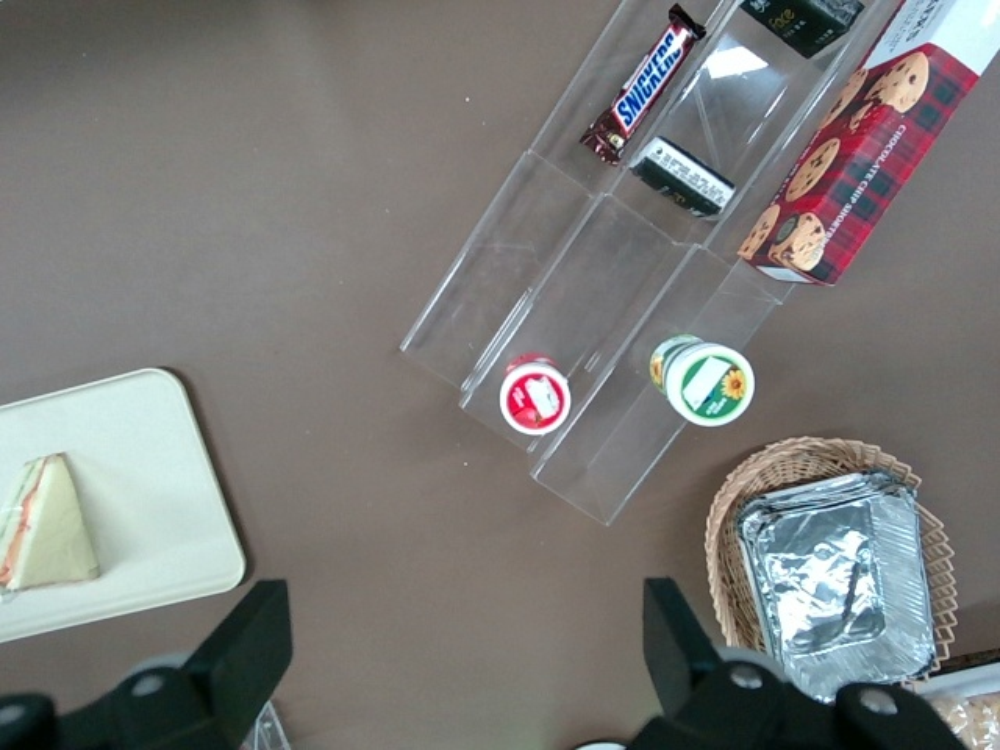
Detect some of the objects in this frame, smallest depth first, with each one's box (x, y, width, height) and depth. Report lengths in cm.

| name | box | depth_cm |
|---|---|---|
| white and green container | [650, 334, 105, 93] | 39.3 |
| white and red container | [500, 353, 72, 83] | 42.1 |
| Snickers chocolate bar | [630, 138, 104, 79] | 45.5 |
| Snickers chocolate bar | [580, 5, 125, 161] | 49.6 |
| clear plastic organizer tray | [402, 0, 493, 523] | 59.2 |
| wicker basket | [706, 438, 250, 232] | 60.9 |

